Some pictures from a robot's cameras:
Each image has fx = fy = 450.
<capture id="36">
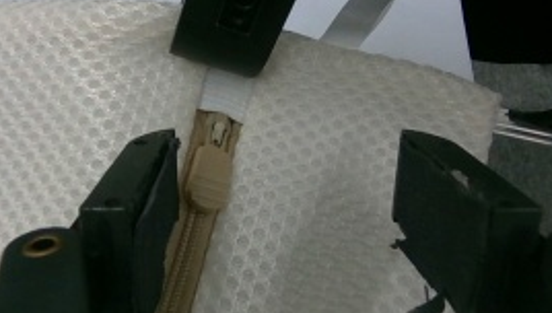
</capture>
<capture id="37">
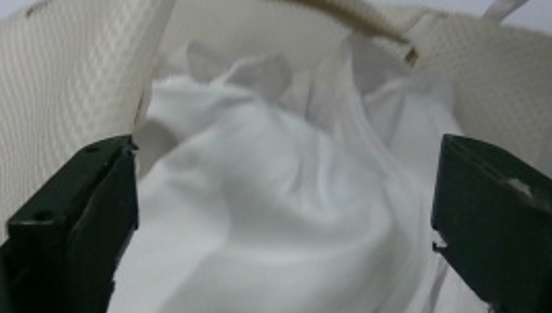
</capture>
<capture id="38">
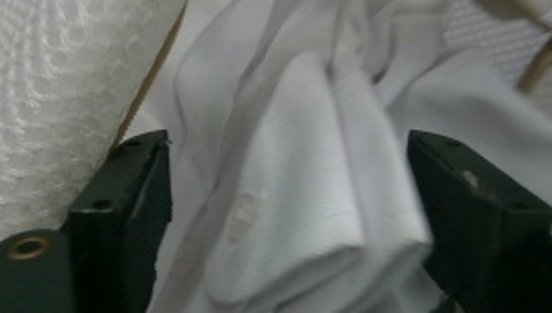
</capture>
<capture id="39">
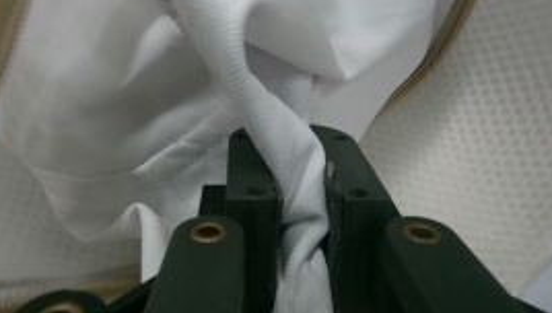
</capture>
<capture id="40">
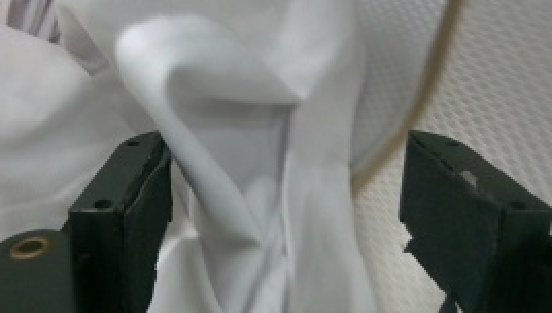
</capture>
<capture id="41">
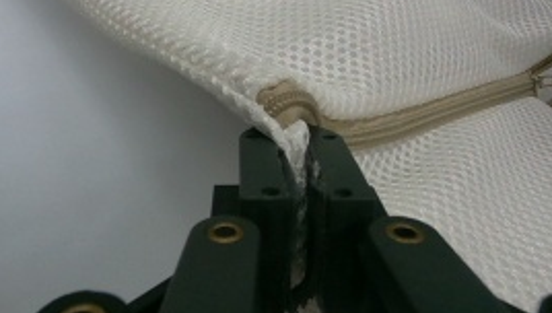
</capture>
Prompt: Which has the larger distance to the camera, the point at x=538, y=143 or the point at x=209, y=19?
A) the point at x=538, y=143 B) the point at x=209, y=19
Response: A

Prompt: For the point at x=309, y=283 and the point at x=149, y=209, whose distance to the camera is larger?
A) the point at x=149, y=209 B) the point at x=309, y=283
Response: A

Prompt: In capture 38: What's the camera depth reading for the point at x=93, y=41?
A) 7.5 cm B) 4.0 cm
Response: A

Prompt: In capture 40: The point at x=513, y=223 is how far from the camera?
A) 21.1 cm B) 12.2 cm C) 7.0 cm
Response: C

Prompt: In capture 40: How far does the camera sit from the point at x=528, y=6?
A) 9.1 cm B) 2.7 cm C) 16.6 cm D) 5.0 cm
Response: C

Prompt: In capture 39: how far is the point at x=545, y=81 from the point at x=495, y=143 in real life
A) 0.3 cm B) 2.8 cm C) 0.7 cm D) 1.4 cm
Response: B

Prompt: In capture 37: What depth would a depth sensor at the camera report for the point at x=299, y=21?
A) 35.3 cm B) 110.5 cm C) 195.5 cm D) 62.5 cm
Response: A

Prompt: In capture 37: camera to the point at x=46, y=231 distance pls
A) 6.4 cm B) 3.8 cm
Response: A

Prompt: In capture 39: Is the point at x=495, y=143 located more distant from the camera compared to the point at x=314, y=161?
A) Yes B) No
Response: A

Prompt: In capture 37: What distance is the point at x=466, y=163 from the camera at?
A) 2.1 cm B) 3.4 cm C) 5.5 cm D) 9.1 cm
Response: D

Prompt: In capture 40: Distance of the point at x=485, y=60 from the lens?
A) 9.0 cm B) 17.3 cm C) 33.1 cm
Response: B

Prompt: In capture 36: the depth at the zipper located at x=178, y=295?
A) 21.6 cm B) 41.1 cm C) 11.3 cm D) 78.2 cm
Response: C

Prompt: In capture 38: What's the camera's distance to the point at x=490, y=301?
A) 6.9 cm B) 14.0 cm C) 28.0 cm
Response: A

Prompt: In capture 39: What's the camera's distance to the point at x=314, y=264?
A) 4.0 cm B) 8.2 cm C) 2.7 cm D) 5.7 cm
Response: B

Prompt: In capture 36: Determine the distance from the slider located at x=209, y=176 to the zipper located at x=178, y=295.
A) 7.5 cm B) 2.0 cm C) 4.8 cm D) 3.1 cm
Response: D

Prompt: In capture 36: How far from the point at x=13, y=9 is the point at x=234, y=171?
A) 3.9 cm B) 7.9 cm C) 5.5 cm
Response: B

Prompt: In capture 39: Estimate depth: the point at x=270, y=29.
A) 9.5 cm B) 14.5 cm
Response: A

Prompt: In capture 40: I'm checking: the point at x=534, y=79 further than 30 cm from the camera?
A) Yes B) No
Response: B

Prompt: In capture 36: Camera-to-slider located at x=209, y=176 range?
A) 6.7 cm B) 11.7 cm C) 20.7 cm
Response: B

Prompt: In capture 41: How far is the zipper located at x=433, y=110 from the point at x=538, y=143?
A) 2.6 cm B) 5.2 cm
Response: B

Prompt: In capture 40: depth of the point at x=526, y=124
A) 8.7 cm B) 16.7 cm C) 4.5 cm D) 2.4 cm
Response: B

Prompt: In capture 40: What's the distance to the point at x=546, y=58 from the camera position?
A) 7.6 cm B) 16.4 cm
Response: B

